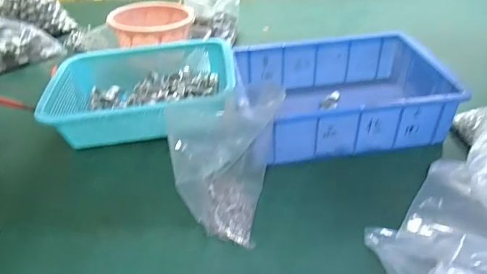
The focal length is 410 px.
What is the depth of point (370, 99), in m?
0.562
